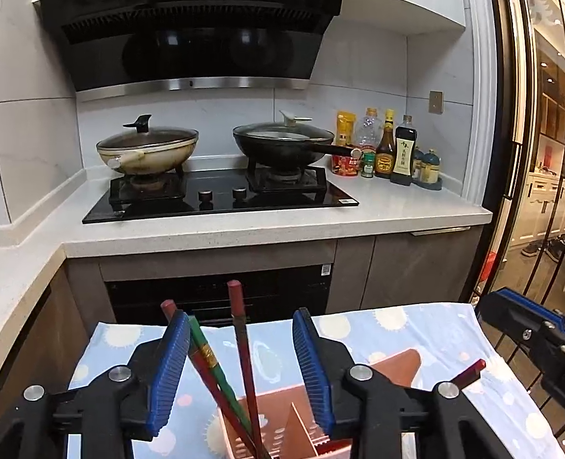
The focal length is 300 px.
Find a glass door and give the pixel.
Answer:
(557, 164)

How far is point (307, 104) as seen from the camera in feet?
3.850

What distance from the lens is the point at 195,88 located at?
98.9 cm

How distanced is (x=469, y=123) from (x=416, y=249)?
55.1cm

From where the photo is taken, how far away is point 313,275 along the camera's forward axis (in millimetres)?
798

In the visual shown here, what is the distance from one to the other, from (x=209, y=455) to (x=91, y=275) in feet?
1.782

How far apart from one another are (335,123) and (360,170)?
9.43 inches

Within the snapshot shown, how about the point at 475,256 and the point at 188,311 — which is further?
the point at 475,256

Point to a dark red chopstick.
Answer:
(241,350)

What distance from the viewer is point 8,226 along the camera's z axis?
0.500m

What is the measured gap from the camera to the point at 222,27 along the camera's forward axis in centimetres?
82.1

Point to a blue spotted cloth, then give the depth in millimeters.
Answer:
[410,336], 459 millimeters

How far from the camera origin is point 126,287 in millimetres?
664

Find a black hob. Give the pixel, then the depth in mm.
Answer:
[219,203], 794 mm

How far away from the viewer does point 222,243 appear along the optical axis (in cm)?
66.9

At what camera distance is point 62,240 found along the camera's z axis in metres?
0.562

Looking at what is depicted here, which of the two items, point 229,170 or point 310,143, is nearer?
point 310,143

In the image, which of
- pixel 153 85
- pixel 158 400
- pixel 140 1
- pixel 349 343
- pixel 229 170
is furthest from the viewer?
pixel 229 170

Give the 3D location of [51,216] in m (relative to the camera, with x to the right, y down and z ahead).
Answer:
(-0.657, -0.041, 0.683)

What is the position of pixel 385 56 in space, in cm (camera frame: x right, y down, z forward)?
(50.1, -78.8, 117.4)

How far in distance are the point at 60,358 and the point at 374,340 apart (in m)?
0.641
